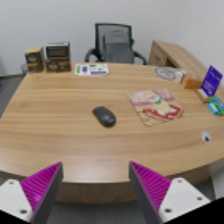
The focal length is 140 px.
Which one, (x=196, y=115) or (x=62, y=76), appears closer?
(x=196, y=115)

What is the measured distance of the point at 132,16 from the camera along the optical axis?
5.071ft

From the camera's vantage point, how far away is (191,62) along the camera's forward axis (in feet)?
3.838

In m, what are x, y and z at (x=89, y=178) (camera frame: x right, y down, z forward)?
(-0.062, 0.200, 0.379)

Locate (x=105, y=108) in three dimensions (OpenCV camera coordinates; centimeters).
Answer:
(-2.5, -1.3, 55.7)

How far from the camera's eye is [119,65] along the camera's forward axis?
87.9 centimetres

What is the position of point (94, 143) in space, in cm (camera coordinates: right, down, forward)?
(-5.9, 10.9, 46.8)

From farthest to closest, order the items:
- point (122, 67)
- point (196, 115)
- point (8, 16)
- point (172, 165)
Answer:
point (8, 16), point (122, 67), point (196, 115), point (172, 165)

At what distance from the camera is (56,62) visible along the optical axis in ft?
2.346

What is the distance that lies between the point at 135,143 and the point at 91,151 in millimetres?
161

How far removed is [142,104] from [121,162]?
308mm

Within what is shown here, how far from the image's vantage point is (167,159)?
0.453 metres

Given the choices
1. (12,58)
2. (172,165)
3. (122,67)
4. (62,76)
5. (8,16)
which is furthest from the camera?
(12,58)

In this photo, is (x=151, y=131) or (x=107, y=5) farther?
(x=107, y=5)

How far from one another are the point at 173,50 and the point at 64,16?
4.692ft

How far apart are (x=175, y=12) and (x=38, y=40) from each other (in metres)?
2.054

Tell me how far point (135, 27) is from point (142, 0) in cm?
43.9

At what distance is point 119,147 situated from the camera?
47.2cm

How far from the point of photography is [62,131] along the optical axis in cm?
48.7

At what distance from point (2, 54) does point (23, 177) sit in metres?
2.229

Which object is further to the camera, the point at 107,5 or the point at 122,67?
the point at 107,5

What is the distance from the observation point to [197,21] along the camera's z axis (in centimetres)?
112.1

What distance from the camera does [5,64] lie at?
67.23 inches
